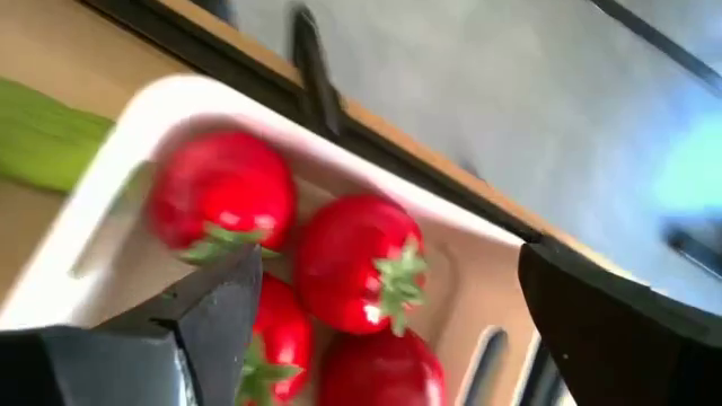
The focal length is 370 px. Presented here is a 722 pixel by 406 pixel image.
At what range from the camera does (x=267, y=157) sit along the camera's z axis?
170mm

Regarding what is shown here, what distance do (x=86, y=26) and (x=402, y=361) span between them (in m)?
0.261

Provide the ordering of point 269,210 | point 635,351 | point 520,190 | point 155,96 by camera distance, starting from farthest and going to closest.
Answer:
point 520,190, point 269,210, point 155,96, point 635,351

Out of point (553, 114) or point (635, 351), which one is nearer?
point (635, 351)

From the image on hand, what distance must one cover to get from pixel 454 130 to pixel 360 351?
109.5 cm

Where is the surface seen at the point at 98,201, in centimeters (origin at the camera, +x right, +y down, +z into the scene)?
(-10.4, -0.1, 14.4)

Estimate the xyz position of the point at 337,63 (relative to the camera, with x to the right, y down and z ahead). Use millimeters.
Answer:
(-69, -428, 1119)

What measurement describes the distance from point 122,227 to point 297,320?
0.332 ft

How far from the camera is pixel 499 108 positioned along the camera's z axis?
1238mm

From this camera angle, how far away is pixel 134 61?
0.719 feet

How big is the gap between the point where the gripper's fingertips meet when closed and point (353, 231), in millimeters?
68

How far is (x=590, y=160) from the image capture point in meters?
1.315

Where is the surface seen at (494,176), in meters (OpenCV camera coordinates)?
(0.446, -0.089, 1.217)

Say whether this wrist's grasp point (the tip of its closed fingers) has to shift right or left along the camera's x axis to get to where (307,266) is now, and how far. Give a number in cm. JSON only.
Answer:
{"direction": "left", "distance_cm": 3.6}

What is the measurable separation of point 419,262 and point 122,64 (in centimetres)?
20.9

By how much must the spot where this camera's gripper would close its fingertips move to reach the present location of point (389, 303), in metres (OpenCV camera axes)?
(0.004, 0.032, 0.073)

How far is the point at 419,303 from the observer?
0.635 ft

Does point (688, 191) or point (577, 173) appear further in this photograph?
point (688, 191)

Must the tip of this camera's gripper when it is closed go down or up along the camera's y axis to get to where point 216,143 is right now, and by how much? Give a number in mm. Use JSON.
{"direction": "up", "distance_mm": 45}

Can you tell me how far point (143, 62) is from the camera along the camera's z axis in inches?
8.68

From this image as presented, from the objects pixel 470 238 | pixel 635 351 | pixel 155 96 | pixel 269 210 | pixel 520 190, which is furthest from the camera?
pixel 520 190

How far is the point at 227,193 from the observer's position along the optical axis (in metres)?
0.161

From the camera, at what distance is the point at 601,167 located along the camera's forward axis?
1325mm

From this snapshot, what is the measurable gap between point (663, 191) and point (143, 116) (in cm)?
175.9

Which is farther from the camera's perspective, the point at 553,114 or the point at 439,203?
the point at 553,114

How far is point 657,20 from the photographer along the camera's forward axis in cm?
148.2
